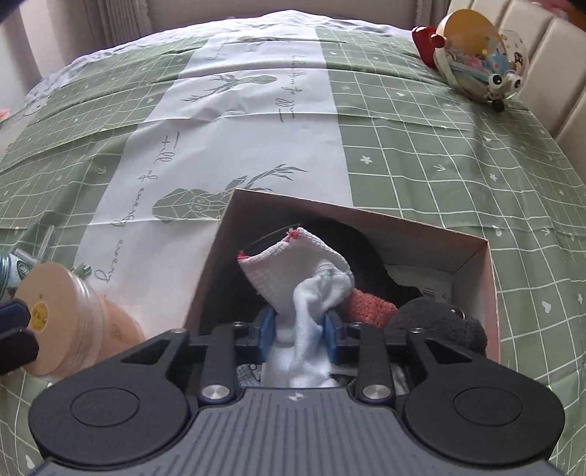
Locate a green-and-white check cloth with one point. If it isn't there, say "N/A".
[421, 154]
Tell me how far into the scene the pink box located at [491, 293] sits, measured from the camera. A rough figure will do. If it isn't there, say "N/A".
About 155 millimeters.
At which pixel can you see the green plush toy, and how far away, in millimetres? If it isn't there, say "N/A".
N/A
Say which is more distant from the camera: the white sock or the surface at [519, 266]. If it isn't there, say "N/A".
The surface at [519, 266].
